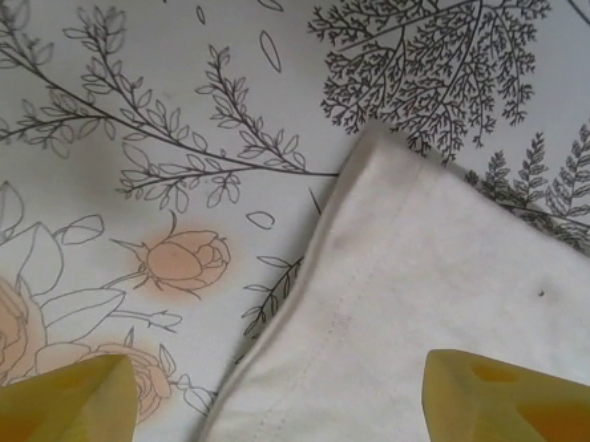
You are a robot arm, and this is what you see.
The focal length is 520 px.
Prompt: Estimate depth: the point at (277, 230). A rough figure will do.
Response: 13cm

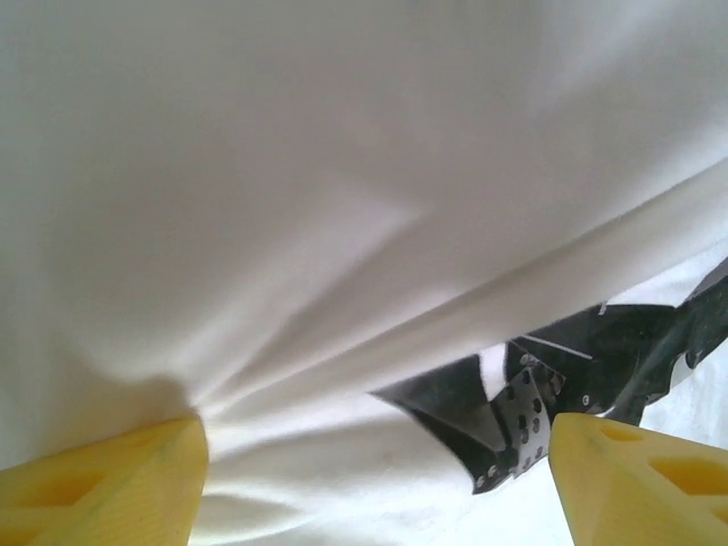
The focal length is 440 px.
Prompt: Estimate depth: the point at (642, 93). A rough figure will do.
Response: 11cm

